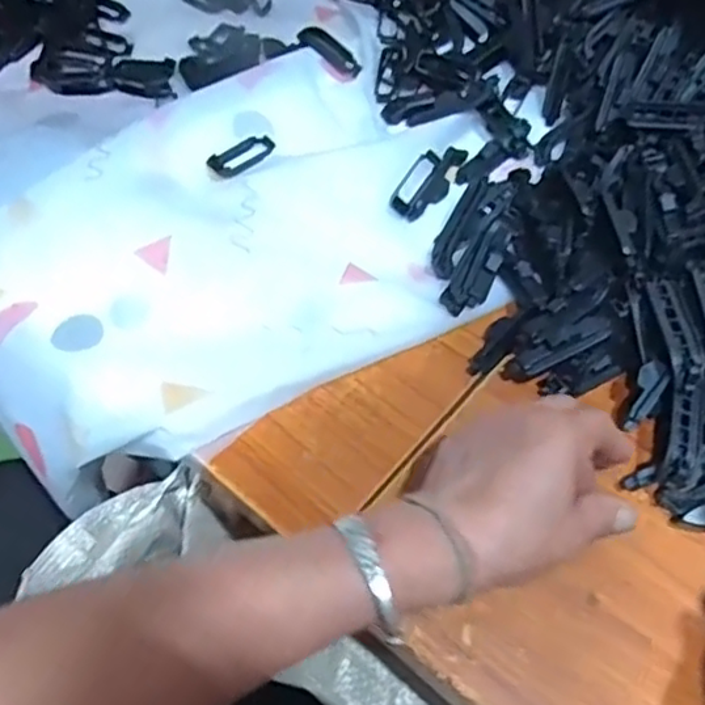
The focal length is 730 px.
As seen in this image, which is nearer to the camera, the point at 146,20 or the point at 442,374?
the point at 442,374

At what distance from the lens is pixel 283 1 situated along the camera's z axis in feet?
2.120

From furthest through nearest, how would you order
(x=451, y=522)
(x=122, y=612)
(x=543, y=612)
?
1. (x=543, y=612)
2. (x=451, y=522)
3. (x=122, y=612)

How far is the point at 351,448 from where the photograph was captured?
435 millimetres

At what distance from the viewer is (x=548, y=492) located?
0.332 m

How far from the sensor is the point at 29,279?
0.474 meters

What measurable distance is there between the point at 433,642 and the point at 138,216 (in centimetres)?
31.8

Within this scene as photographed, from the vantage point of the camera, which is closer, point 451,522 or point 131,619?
point 131,619

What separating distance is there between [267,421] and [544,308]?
18.1 centimetres

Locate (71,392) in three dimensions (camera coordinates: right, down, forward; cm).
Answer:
(-17.1, 2.4, 44.5)

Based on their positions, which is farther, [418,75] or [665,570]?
[418,75]

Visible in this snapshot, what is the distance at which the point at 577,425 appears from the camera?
352 millimetres

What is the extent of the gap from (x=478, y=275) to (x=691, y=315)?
4.97 inches

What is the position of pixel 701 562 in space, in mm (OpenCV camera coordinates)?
(190, 114, 398)

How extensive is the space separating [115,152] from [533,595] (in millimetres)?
388

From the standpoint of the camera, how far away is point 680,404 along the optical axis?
41.2 cm

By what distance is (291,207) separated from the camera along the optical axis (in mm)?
493

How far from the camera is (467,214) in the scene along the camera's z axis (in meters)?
0.499

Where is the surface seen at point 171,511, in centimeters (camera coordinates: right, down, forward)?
(-11.7, 10.3, 47.1)

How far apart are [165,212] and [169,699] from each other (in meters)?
0.305

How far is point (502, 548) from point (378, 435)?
13.6 centimetres

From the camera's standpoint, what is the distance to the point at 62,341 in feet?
1.503

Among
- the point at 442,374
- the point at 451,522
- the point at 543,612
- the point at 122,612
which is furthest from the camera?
the point at 442,374
